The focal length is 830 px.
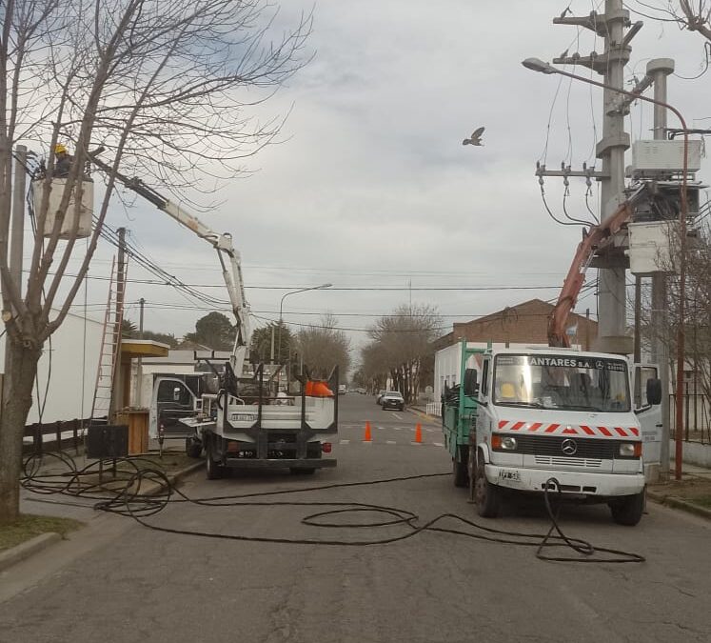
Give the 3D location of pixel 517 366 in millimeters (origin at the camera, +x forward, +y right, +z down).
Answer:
(12031, 2332, 645)

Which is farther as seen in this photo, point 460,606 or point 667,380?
point 667,380

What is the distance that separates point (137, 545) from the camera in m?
9.41

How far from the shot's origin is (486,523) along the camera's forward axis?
11.1 metres

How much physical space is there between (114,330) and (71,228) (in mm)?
10397

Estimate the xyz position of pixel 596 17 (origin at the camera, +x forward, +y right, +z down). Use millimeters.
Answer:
(23000, 6635, -8366)

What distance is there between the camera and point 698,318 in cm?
1438

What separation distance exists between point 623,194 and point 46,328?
1517 centimetres

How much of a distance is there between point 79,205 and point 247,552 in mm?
4687

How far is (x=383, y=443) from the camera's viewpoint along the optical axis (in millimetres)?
27953

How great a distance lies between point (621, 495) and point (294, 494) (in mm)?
5447

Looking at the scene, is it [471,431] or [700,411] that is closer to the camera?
[471,431]

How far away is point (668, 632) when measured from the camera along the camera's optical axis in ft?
20.2

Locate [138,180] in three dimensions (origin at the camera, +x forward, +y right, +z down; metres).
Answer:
(11.07, -2.88, -1.87)

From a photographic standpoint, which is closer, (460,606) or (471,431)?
(460,606)

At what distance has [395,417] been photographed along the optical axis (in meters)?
51.4

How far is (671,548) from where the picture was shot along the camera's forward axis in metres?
9.78

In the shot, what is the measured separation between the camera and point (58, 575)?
7867 mm

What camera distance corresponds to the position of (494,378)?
1201 cm

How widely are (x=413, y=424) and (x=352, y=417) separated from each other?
6.56m

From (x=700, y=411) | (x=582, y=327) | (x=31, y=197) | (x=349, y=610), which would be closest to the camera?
(x=349, y=610)

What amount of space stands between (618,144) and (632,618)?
1871cm

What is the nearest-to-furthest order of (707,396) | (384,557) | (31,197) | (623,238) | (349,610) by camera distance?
(349,610), (384,557), (31,197), (707,396), (623,238)
